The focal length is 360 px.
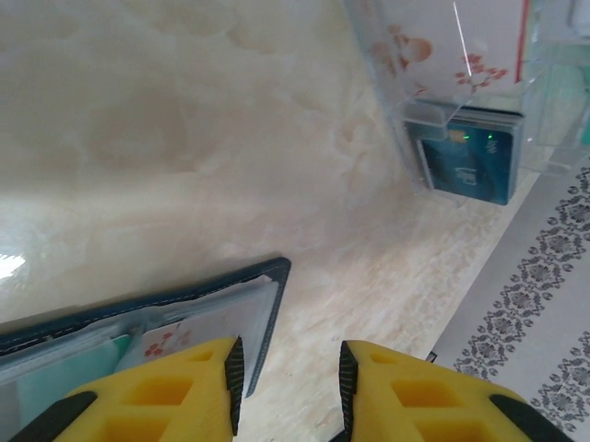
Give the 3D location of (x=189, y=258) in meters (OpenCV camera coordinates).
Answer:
(-0.040, 0.014, 0.145)

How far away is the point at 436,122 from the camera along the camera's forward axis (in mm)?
173

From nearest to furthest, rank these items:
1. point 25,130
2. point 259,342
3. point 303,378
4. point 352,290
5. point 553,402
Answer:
point 25,130 → point 259,342 → point 352,290 → point 303,378 → point 553,402

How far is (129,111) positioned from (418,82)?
0.124 meters

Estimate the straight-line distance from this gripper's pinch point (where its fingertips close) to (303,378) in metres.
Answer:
0.223

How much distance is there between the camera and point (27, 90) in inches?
3.29

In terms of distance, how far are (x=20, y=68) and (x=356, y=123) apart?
0.134 m

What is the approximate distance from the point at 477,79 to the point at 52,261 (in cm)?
17.2

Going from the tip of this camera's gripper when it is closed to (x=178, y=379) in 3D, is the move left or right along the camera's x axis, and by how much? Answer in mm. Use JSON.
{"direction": "left", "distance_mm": 22}

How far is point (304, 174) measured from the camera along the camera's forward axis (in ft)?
0.552

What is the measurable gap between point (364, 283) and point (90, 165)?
0.736ft

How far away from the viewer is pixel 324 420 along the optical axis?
0.405 meters

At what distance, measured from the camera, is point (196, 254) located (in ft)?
0.481

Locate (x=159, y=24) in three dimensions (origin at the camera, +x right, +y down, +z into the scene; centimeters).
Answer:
(-3.5, -5.3, 9.6)

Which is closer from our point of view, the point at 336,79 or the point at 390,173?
the point at 336,79

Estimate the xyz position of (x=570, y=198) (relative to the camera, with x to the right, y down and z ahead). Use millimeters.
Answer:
(479, -44, 610)

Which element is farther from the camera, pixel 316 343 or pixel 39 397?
pixel 316 343

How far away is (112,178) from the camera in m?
0.108

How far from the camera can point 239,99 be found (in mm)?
124

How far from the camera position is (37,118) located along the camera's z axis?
3.44 inches

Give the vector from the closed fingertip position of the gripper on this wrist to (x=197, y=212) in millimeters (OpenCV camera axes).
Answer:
(-35, -39, 42)

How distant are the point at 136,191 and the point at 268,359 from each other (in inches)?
6.30

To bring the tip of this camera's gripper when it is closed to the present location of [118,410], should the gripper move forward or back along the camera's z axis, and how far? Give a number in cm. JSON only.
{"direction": "back", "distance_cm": 3.5}

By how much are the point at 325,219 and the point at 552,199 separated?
0.614 meters

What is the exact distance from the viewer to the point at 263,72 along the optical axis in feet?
0.411

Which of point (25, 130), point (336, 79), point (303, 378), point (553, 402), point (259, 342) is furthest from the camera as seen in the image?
point (553, 402)

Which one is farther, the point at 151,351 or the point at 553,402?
the point at 553,402
